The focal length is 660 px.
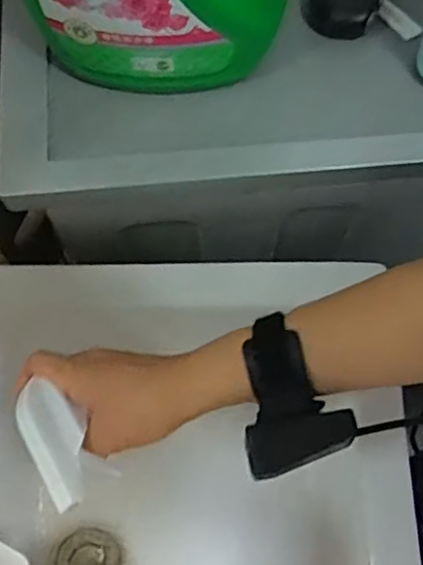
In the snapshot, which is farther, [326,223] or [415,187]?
[326,223]

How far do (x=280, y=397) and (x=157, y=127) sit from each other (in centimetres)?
26.1

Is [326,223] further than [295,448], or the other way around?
[326,223]

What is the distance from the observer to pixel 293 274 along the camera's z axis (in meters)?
0.602

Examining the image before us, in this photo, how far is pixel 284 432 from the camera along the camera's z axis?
0.417 meters

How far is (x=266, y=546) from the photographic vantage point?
0.629m

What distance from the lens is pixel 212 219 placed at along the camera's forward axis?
624 mm

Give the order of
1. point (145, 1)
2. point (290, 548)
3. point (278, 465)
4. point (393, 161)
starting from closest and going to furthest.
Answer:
point (278, 465), point (145, 1), point (393, 161), point (290, 548)

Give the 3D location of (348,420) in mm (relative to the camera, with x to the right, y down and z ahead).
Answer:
(87, 87, 418)

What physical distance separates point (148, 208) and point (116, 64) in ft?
0.413

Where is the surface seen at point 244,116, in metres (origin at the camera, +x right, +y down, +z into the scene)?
(0.029, -0.143, 0.559)

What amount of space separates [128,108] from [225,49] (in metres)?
0.099

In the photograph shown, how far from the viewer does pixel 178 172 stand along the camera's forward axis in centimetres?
54.6

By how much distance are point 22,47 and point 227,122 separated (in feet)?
0.646

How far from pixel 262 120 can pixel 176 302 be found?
17.7cm

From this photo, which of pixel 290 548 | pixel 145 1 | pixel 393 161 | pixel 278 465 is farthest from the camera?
pixel 290 548

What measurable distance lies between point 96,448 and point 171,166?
234mm

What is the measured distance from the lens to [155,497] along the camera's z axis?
647 millimetres

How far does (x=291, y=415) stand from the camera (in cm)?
41.7

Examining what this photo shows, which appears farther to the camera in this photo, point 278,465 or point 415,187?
point 415,187

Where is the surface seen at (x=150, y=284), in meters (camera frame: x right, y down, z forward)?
(-0.054, 0.001, 0.596)

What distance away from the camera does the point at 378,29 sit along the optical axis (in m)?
0.595

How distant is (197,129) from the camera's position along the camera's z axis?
0.557 metres
